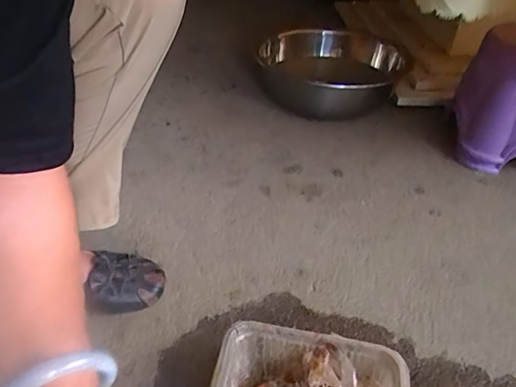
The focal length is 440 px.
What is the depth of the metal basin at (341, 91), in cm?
107.5
